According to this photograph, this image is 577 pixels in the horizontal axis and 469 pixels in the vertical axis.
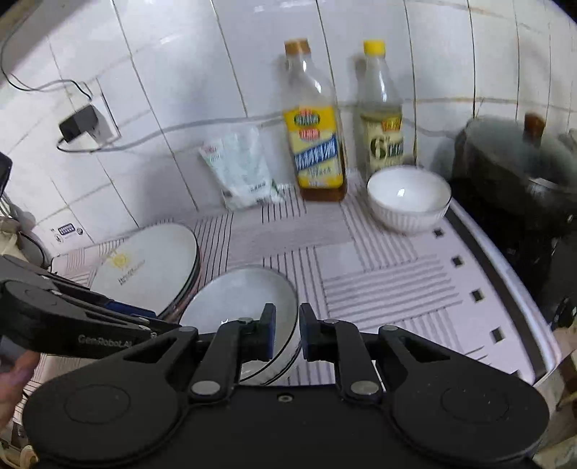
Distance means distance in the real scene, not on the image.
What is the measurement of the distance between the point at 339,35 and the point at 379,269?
362 mm

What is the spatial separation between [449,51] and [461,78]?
0.203 feet

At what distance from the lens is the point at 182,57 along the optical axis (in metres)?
0.32

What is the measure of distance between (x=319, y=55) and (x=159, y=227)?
1.238 feet

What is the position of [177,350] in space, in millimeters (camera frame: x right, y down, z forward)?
(-32, 31, 71)

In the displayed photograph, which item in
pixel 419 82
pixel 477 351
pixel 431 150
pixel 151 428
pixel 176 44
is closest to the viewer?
pixel 151 428

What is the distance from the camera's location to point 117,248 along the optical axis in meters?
0.39

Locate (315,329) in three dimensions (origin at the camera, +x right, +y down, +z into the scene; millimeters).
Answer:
(11, 31, 97)

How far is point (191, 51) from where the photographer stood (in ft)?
1.03

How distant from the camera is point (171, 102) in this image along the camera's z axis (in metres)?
0.37

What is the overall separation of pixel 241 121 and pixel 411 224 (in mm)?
308

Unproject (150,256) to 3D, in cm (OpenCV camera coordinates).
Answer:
(-21.9, 1.6, 40.0)

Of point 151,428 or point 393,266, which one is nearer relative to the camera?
point 151,428

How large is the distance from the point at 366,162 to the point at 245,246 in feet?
0.78

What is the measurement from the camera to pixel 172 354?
69mm

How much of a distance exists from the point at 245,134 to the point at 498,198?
0.41m

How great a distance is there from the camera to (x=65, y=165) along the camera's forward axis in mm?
394

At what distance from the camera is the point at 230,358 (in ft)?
0.23

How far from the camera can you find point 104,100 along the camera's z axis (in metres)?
0.33

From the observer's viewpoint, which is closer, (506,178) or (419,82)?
(506,178)

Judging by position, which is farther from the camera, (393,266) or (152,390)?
(393,266)

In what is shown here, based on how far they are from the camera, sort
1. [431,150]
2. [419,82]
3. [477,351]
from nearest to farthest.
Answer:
1. [477,351]
2. [419,82]
3. [431,150]

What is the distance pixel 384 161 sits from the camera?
0.38 m
